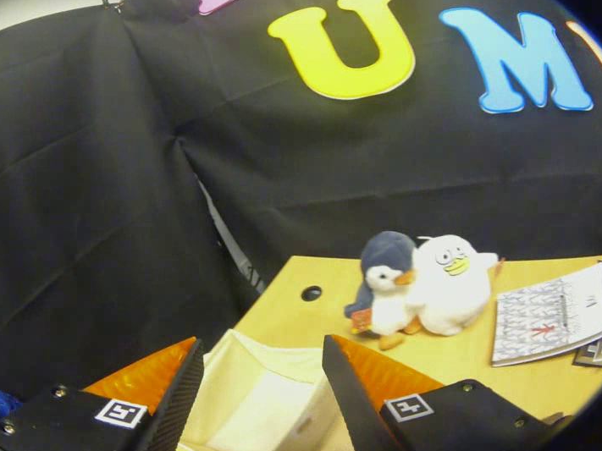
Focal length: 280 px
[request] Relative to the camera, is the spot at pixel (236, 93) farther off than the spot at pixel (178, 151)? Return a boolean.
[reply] False
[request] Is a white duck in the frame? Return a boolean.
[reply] True
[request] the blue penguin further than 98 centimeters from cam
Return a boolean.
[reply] False
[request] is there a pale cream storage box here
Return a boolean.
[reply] True
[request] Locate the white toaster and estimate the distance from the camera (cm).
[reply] White toaster not visible
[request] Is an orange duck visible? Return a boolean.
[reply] False
